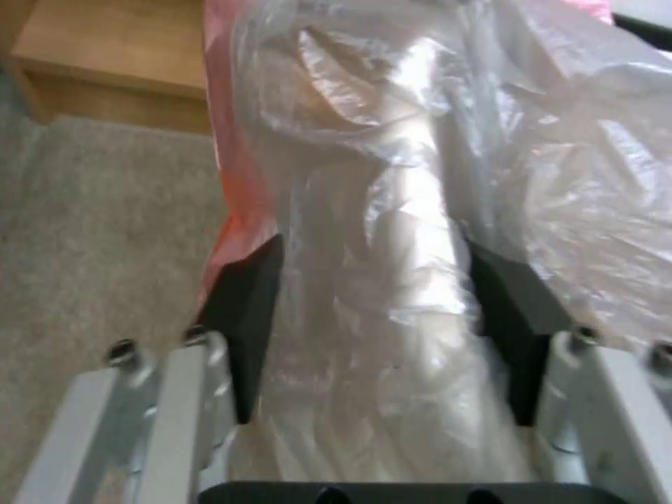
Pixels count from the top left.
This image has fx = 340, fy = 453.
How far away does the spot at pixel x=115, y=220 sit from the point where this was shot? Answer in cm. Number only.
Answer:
35.2
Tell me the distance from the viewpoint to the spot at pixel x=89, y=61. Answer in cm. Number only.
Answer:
33.0
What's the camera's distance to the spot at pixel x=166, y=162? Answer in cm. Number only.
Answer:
38.1
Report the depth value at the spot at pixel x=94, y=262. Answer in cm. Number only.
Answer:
33.7
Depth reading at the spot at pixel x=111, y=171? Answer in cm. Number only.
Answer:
36.6
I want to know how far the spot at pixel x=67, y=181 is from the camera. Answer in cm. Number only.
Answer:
35.3
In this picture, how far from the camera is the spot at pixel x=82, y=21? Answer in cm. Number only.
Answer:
33.5
